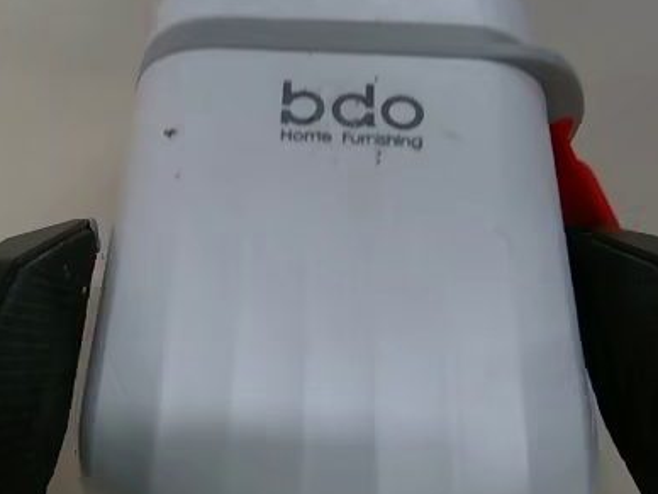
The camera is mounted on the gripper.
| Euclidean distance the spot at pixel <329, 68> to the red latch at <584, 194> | 0.043m |
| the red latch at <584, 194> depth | 0.104m |
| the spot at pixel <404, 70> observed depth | 0.096m |
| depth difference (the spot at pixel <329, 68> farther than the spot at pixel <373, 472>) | 0.022m |
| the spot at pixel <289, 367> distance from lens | 0.076m |
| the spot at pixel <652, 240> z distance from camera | 0.085m |
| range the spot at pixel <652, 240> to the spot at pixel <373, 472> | 0.044m |
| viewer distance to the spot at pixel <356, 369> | 0.077m |
